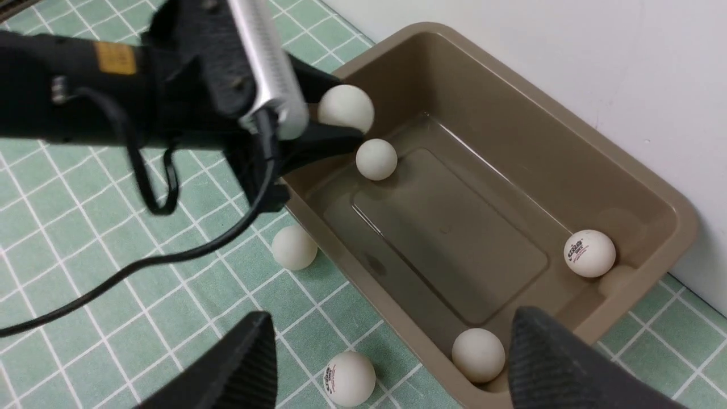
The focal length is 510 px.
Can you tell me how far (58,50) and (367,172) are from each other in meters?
0.290

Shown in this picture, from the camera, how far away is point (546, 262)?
0.455 m

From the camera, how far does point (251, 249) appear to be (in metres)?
0.484

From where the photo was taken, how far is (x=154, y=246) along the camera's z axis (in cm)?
49.1

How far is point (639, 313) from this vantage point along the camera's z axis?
43.4cm

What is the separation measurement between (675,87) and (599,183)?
100mm

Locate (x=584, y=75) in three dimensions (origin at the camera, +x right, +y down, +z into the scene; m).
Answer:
(0.158, -0.104, 0.391)

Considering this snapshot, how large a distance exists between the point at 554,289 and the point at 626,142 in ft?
0.438

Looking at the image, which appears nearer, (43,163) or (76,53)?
(76,53)

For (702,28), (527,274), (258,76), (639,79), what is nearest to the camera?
(258,76)

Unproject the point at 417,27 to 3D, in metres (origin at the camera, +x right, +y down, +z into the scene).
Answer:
(0.039, -0.170, 0.471)

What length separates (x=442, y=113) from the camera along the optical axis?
1.745 feet

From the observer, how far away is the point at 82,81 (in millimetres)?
227

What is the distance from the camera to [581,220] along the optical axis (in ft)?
1.483

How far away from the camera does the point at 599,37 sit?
0.359 metres

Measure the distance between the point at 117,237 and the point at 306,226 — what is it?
0.225 m

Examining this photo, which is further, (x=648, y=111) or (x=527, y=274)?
(x=527, y=274)

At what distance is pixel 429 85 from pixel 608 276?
243mm

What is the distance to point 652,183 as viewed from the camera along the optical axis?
0.381 m

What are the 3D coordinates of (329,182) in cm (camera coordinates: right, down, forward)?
(-4.4, -3.1, 50.5)

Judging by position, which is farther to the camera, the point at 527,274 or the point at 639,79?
the point at 527,274

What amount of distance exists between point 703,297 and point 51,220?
23.62 inches

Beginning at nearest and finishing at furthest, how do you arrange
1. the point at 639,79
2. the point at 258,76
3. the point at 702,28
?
the point at 258,76 → the point at 702,28 → the point at 639,79
